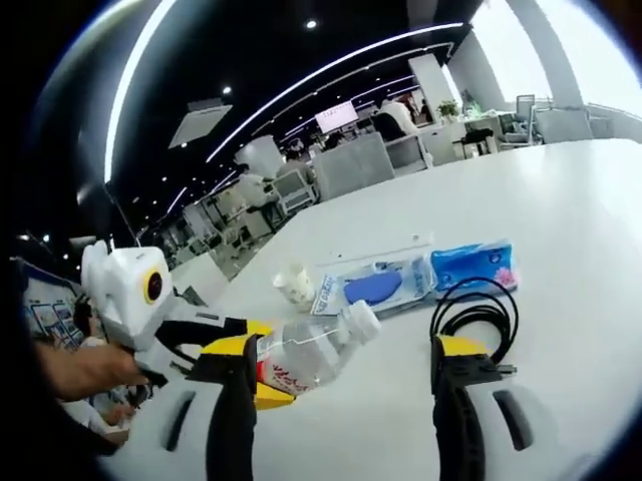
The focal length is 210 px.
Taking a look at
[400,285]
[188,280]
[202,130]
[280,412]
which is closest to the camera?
[280,412]

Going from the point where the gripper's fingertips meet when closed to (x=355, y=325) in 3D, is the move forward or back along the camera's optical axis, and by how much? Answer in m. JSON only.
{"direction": "forward", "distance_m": 0.024}

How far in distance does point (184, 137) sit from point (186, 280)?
103.10 inches

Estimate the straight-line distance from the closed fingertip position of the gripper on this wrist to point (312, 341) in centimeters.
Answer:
3.4

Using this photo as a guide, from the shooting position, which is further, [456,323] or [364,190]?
[364,190]

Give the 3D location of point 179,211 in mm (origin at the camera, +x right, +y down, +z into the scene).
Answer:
(-4662, -949, 4793)

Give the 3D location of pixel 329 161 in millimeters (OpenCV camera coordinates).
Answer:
(-65, -502, 1218)

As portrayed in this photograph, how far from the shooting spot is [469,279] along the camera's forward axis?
0.24m

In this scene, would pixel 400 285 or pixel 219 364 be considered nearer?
pixel 219 364

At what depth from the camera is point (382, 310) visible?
1.079 feet

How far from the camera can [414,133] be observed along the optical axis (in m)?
1.61

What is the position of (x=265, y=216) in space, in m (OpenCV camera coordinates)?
(-1.438, -0.534, 3.884)

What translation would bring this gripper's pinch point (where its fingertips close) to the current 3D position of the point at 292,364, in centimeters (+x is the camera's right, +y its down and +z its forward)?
(-4.6, 3.2, 0.7)

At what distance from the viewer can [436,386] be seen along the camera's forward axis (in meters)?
0.07

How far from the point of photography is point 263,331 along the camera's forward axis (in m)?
0.19

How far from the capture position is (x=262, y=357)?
0.460 ft

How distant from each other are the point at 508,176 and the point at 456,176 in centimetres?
21.1

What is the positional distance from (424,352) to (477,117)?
3342 millimetres

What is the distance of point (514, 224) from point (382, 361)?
38.3cm

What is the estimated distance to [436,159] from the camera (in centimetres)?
271.1

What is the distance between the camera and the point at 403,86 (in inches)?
172.52

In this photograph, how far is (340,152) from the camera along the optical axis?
1178mm

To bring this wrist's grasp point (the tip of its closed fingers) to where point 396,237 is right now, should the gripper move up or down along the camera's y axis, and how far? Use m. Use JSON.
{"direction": "up", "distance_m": 0.072}

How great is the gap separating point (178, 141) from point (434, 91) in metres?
5.56

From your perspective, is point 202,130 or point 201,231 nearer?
point 202,130

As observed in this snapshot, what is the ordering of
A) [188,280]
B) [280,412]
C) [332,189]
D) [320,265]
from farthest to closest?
[188,280]
[332,189]
[320,265]
[280,412]

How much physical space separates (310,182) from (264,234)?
6.820 ft
